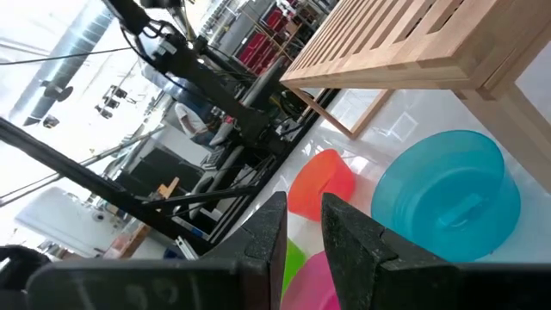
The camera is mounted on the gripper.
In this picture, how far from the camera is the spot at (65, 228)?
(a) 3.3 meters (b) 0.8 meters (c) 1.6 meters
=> (a)
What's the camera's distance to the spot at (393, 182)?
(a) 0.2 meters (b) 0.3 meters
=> (b)
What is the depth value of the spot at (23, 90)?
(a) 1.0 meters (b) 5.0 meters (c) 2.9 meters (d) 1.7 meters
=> (c)
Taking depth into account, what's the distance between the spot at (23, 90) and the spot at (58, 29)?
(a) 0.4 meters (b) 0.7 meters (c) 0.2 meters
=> (b)
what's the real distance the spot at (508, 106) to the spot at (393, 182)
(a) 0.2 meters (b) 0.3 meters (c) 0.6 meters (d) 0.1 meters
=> (a)
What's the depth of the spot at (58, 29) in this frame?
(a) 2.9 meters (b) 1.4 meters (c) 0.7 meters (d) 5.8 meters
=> (a)
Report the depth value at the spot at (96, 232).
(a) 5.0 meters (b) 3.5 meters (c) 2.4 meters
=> (b)
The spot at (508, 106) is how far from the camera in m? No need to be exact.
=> 0.1 meters
